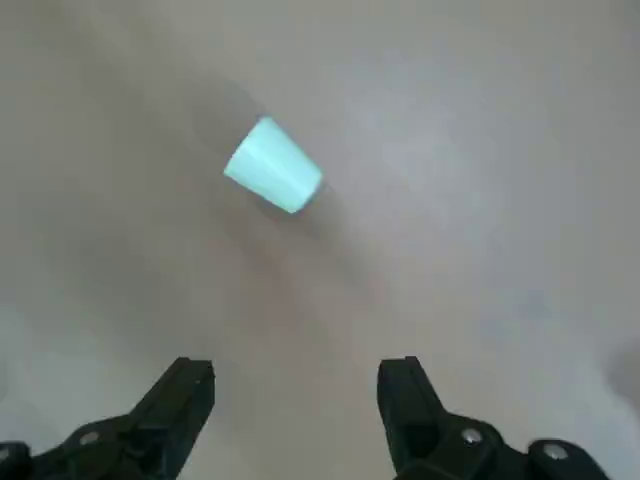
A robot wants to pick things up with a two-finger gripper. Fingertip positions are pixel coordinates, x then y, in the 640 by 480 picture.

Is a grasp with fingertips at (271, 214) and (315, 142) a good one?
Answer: Yes

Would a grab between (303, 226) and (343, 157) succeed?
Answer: No

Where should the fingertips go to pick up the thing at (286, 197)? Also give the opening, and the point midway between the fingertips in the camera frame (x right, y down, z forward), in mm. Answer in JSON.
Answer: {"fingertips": [[247, 200], [301, 132]], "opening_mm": 89, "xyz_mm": [-50, -79, 397]}

